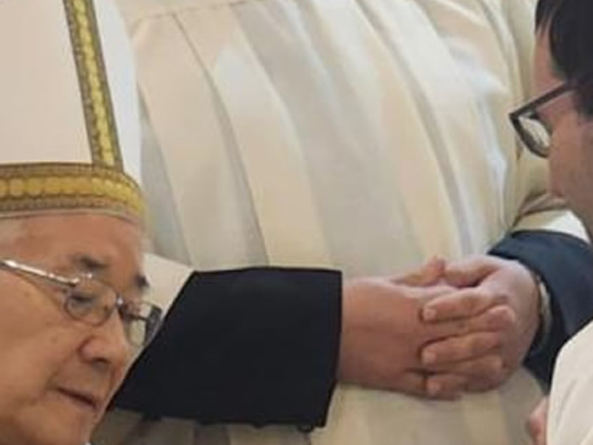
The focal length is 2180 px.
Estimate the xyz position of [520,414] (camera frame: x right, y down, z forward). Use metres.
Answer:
(0.28, 0.24, 2.77)

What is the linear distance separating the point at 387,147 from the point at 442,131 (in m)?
0.08

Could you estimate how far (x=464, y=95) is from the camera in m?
2.89

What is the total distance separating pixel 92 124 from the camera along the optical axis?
2.42 m

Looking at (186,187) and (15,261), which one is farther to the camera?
(186,187)

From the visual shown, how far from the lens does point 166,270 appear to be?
8.53 ft

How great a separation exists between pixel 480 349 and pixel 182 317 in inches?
14.4

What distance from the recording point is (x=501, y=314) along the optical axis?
8.65ft

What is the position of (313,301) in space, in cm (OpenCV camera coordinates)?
(2, 9, 260)

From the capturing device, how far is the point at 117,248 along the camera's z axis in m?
2.34

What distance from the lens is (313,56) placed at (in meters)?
2.84

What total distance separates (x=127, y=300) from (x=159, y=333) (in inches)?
9.1

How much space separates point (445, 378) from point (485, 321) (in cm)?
9

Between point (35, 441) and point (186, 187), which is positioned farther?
point (186, 187)

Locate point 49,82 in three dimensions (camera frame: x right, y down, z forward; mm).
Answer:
(-274, -155, 2412)

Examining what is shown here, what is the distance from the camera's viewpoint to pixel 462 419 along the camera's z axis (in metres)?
2.72

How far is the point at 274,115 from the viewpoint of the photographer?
2.79 m

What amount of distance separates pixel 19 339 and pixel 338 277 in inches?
19.4

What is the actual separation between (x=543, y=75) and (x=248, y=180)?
555mm

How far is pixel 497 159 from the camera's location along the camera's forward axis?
2.93m

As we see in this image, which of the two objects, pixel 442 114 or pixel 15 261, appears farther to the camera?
pixel 442 114
